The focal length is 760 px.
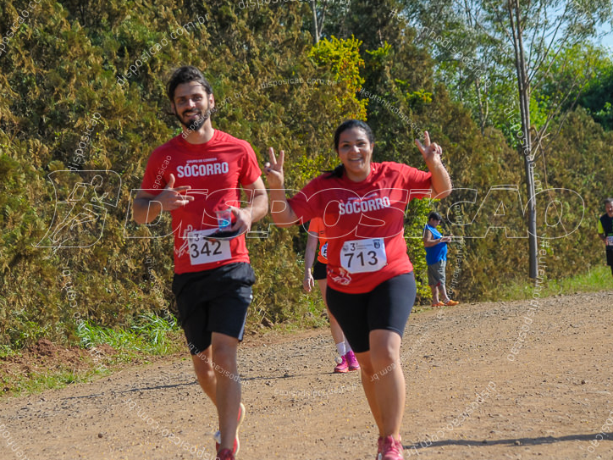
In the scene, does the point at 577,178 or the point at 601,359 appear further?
the point at 577,178

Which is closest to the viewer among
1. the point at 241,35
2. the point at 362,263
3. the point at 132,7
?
the point at 362,263

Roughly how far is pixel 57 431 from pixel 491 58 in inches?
738

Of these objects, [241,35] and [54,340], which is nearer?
[54,340]

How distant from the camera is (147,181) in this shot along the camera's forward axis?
457 centimetres

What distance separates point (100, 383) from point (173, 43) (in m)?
6.52

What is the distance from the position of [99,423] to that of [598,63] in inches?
667

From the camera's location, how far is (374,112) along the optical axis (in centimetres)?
1923

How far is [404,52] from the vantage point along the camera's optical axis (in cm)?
1977

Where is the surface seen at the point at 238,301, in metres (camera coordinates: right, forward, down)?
(-0.40, 4.48, 0.42)

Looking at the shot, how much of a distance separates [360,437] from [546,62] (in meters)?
17.9

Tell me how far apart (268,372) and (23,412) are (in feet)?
9.05

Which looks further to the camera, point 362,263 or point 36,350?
point 36,350

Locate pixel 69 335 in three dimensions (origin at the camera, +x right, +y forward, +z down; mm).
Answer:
(-3114, 9997, 1393)

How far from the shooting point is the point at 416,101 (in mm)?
19659

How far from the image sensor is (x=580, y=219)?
2288 cm

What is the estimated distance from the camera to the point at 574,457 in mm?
4732

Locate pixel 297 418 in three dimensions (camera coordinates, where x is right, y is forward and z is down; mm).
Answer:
(-74, 6353, 1579)

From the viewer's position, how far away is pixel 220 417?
4466 mm

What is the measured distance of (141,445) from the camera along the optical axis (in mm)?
5681

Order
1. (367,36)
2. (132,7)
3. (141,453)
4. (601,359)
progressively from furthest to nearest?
(367,36) → (132,7) → (601,359) → (141,453)

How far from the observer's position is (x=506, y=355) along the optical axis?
8.84m

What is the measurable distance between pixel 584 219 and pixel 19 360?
1872 cm
